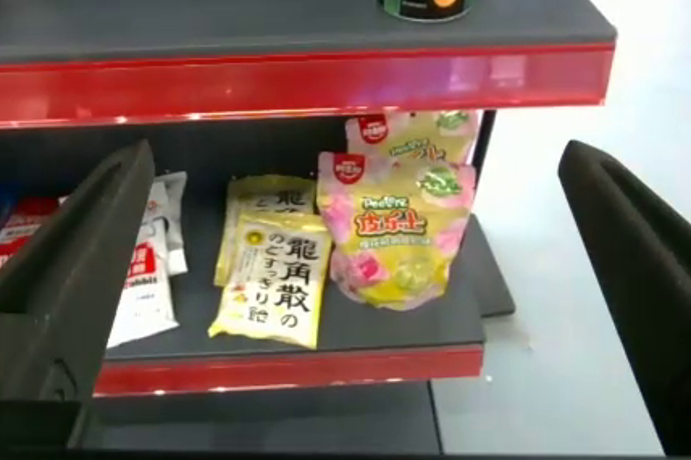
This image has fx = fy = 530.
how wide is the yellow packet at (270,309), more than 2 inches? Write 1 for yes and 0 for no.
1
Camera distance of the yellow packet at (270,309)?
26.0 inches
